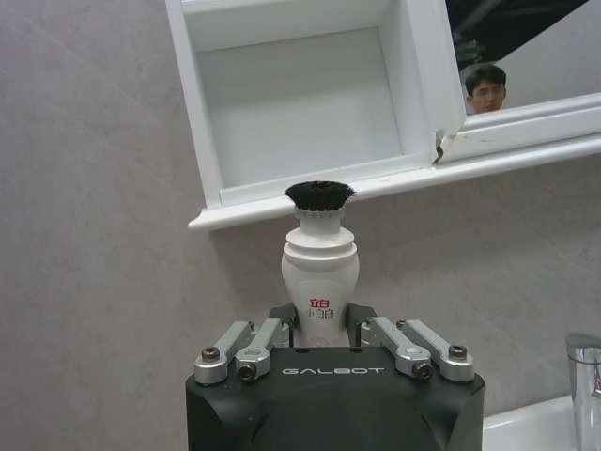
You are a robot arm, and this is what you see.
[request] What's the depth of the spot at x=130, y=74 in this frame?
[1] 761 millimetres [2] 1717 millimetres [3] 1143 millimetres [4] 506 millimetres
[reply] [4]
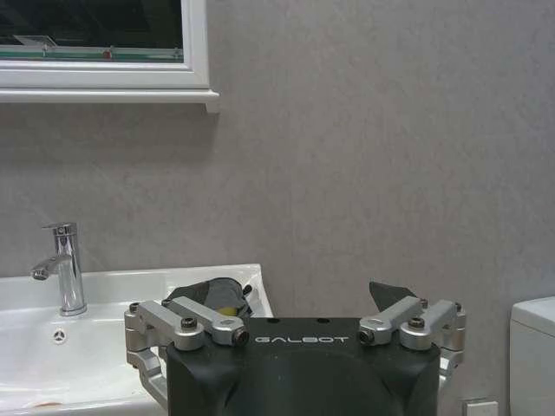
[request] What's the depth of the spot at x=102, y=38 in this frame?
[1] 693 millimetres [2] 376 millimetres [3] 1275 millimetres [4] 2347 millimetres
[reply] [1]
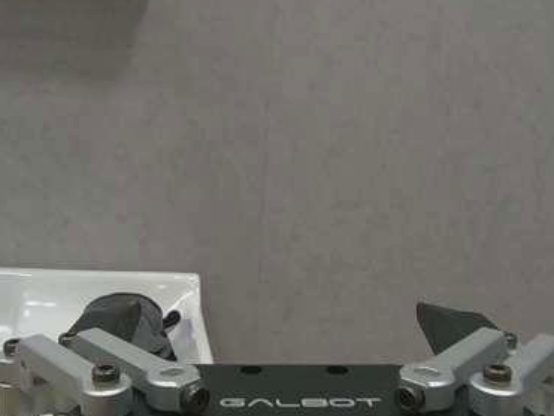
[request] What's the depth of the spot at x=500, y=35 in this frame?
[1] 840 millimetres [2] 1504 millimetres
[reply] [1]
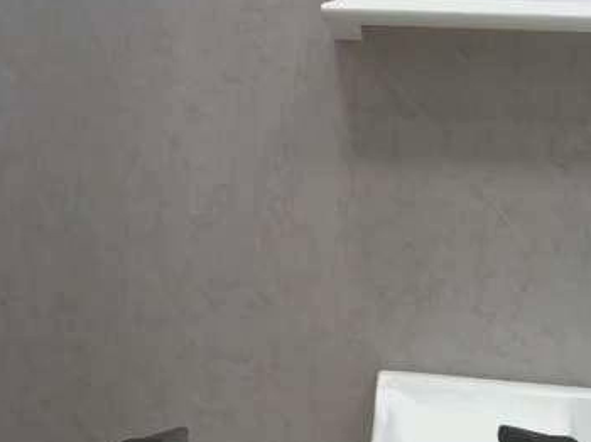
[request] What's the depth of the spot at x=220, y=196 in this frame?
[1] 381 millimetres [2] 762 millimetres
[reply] [2]
